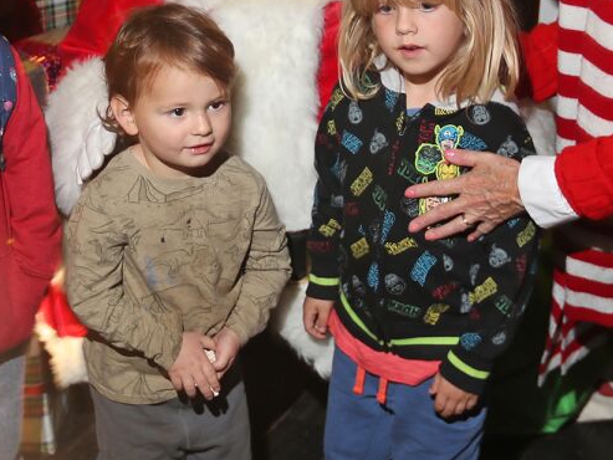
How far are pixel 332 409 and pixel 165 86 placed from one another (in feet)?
2.59

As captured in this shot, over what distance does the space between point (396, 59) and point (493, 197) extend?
304mm

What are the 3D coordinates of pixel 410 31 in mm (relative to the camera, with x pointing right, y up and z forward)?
(184, 350, 2077)

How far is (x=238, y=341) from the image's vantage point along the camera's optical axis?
2350 millimetres

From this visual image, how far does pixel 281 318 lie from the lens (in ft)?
9.60

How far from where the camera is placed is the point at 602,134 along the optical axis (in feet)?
7.40

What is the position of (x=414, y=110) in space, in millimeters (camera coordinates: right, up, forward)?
(197, 220, 2164)

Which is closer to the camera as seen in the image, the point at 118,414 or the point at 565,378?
the point at 118,414

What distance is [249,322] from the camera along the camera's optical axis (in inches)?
92.7

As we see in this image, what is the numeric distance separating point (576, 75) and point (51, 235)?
110 centimetres

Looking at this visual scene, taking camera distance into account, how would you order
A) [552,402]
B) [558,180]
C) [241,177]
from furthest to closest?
1. [552,402]
2. [241,177]
3. [558,180]

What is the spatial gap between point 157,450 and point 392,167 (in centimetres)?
76

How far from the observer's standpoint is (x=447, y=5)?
2.08m

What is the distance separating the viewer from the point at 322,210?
7.72 ft

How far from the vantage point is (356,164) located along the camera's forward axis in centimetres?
225

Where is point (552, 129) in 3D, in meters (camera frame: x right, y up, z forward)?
(0.55, 0.23, 2.67)

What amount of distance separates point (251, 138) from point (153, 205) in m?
0.48

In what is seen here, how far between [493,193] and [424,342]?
0.36 meters

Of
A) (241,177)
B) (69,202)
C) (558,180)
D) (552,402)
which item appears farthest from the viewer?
(552,402)

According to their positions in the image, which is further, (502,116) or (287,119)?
(287,119)

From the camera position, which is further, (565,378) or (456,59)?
(565,378)

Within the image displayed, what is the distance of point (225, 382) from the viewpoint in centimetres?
246

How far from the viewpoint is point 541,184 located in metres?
1.96
